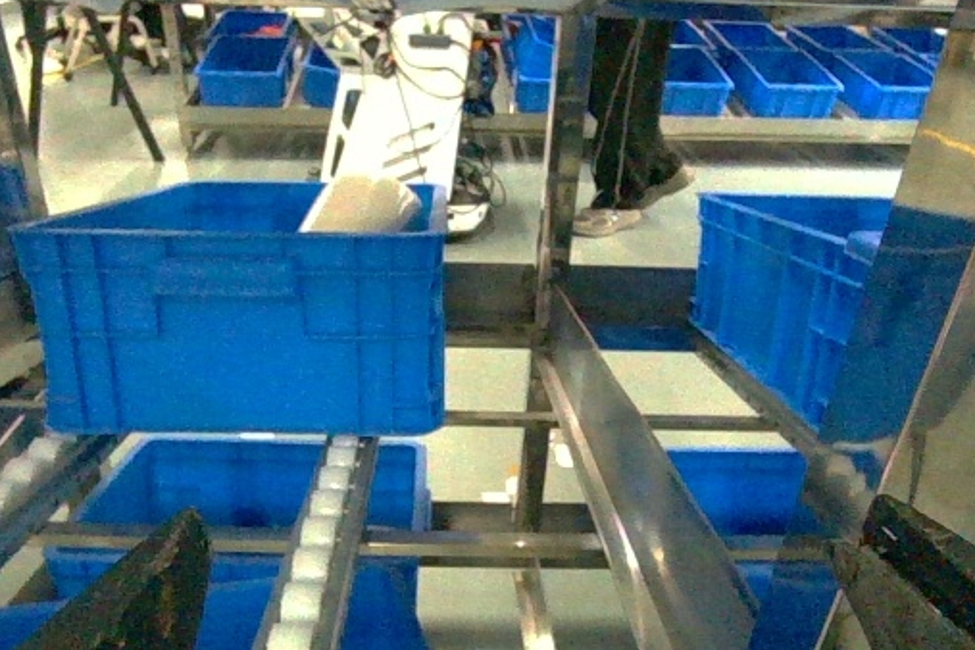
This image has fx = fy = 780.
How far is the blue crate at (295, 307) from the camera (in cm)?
59.5
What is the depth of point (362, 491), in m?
0.57
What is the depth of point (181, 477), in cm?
111.9
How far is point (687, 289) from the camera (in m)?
1.00
